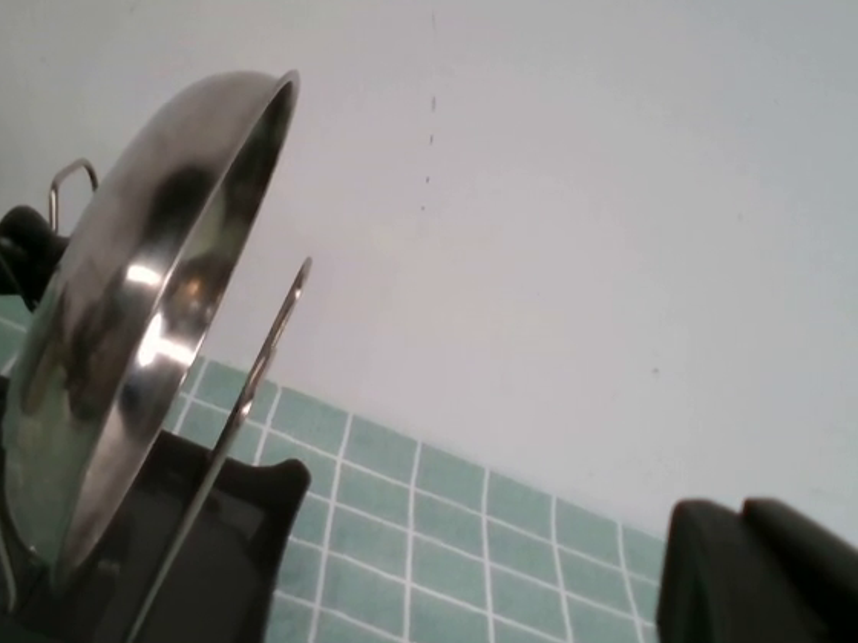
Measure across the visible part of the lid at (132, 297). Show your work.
Actual span ≈ 17.8 cm
Edge pixels: (19, 536), (239, 72)
Span in pixels = √((239 - 19)² + (536 - 72)²) = 514 px
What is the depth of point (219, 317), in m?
0.573
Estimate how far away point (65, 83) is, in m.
0.499
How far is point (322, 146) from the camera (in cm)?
51.3
